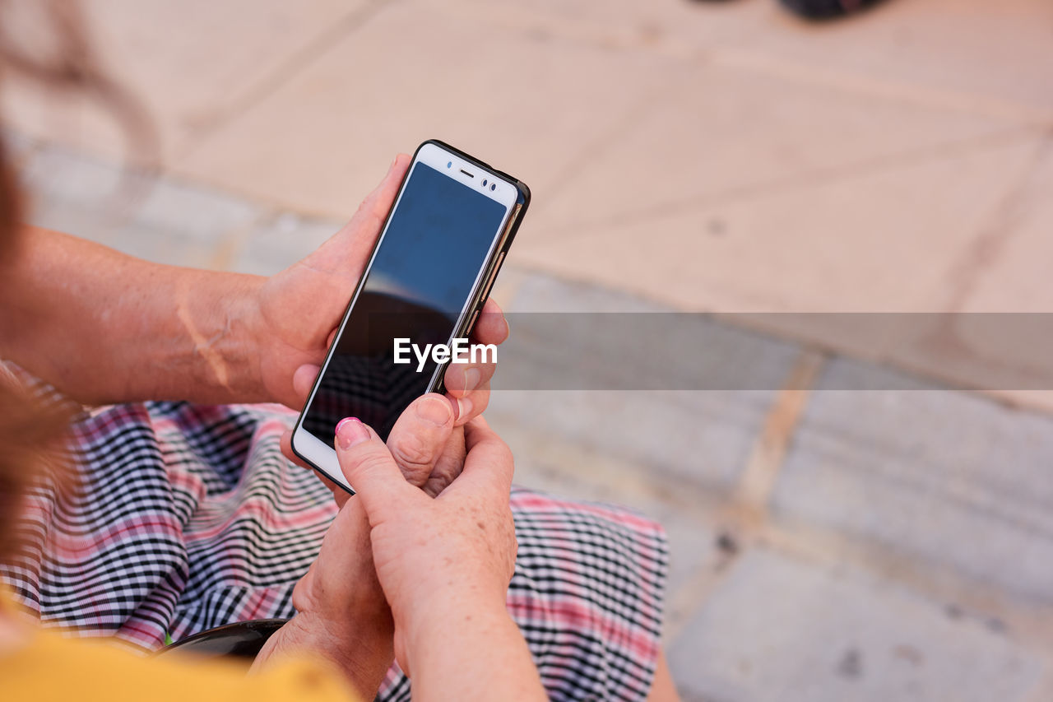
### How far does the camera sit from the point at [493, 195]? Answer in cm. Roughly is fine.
56

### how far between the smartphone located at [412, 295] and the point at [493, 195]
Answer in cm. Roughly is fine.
5

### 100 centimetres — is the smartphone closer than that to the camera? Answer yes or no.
Yes

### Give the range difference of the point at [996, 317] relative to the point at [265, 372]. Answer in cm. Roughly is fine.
23

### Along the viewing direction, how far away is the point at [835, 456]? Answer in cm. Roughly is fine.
78

